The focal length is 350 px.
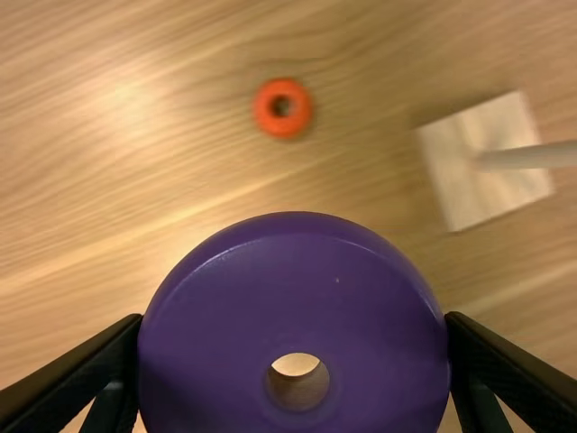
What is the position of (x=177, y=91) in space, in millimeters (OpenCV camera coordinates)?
(-88, -95, 271)

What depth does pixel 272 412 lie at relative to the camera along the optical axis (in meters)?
0.083

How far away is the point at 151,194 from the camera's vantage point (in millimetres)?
278

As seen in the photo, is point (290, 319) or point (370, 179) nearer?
point (290, 319)

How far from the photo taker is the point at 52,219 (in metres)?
0.278

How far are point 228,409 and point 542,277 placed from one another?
31.2 cm

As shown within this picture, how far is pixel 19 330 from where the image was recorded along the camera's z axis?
0.939ft

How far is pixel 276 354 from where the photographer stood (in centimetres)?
8.1

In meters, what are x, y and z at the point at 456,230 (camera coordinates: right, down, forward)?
(0.128, 0.012, 0.271)

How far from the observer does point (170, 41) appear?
267mm

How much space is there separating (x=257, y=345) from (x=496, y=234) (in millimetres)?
276

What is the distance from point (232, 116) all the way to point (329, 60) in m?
0.087

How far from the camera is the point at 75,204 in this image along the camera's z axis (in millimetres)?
277

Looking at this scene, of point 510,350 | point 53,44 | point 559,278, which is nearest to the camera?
point 510,350

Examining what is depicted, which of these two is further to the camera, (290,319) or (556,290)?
(556,290)

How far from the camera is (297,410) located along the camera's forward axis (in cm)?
8.4

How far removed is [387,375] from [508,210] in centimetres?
26.4
